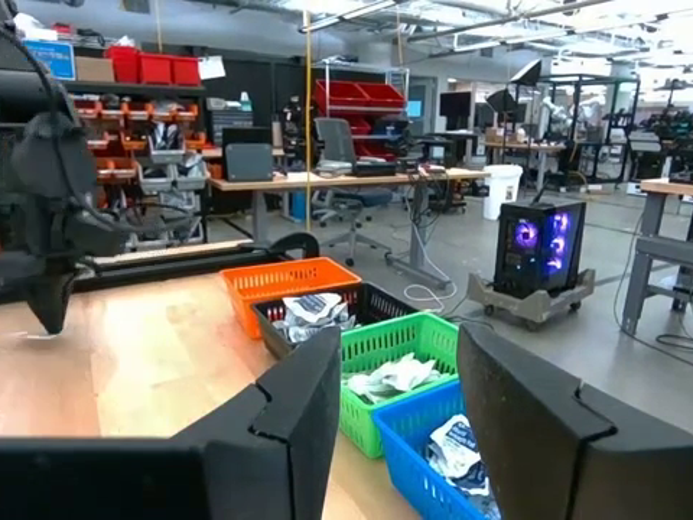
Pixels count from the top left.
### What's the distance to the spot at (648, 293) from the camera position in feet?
7.7

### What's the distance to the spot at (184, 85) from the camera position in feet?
6.7

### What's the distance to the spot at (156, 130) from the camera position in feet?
6.6

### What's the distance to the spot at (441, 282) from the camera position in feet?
9.2

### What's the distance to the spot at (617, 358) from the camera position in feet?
6.6

